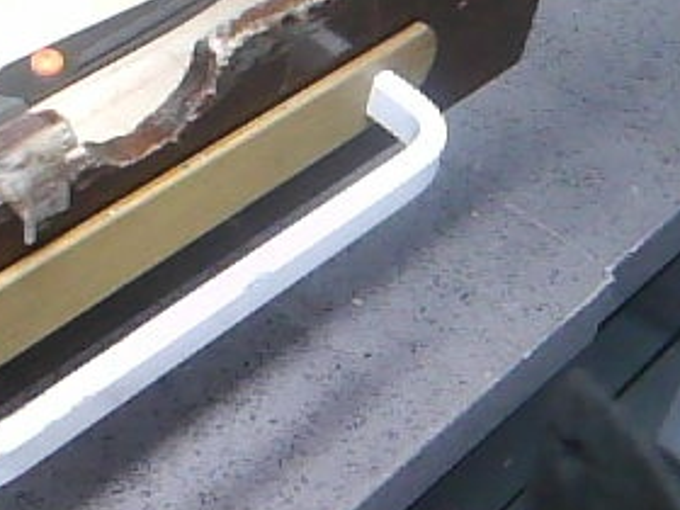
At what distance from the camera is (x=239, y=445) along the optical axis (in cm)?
40.9

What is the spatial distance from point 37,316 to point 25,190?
35 millimetres

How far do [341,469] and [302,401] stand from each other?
0.030 metres

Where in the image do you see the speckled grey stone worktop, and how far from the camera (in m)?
(440, 314), 0.456 m

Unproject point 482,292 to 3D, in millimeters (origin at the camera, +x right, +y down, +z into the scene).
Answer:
(54, 14, 465)

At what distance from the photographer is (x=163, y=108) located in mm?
267

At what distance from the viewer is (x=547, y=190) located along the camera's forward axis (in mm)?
504

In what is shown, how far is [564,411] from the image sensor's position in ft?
0.352

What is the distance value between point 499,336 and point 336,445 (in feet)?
0.259

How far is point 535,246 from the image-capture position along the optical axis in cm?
48.3

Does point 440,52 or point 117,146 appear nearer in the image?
point 117,146

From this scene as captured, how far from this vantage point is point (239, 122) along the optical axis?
0.280 meters

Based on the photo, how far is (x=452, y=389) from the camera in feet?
1.421

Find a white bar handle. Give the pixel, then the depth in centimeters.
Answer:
(176, 319), 25.8 centimeters

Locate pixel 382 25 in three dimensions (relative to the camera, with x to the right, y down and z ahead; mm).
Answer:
(11, -58, 303)

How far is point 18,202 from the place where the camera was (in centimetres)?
23.4

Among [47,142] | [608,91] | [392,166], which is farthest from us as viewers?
[608,91]

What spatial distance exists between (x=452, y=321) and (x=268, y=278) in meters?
0.193

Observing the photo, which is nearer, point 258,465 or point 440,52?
point 440,52
